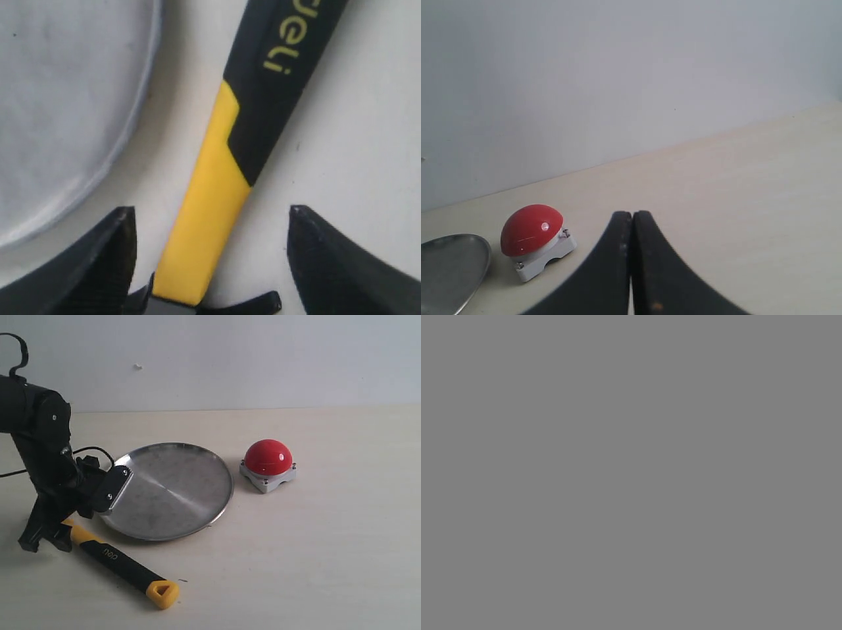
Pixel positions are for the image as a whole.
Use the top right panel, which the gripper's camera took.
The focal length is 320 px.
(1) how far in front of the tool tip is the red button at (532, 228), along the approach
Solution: 10.8 inches.
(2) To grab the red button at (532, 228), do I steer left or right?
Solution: Left.
